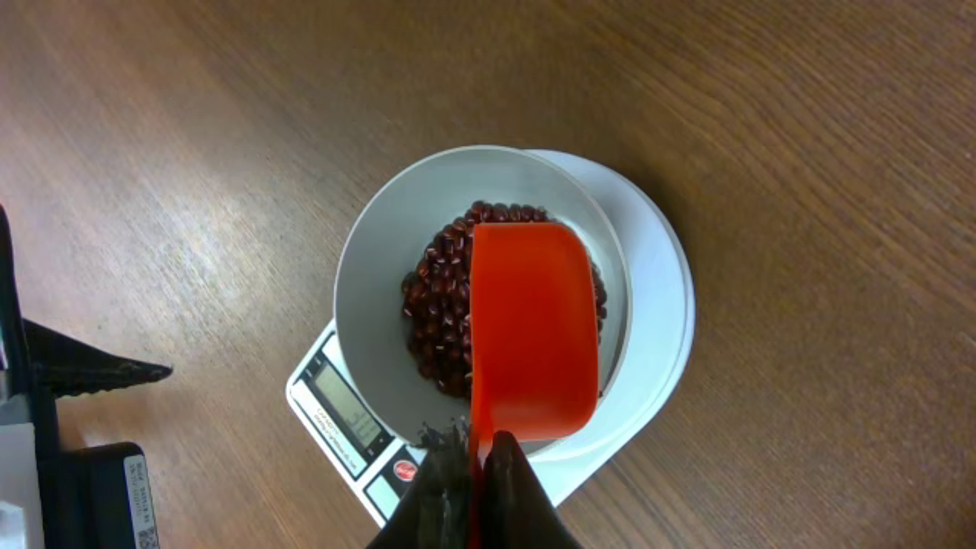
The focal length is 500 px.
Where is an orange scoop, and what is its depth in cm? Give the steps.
Location: (534, 313)
Opposite edges: (532, 224), (536, 439)
Size in the image = √((536 − 532)² + (439 − 224)²) = 215 px
Real size ≈ 5.1 cm
Depth = focal length × real size / size in the image = 500 × 5.1 / 215 = 11.9 cm
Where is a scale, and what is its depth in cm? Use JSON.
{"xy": [374, 459], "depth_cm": 27.4}
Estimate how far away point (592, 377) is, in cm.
11.0
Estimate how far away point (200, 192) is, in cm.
35.5
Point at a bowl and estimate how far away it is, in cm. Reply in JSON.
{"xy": [493, 174], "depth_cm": 20.9}
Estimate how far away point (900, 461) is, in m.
0.21
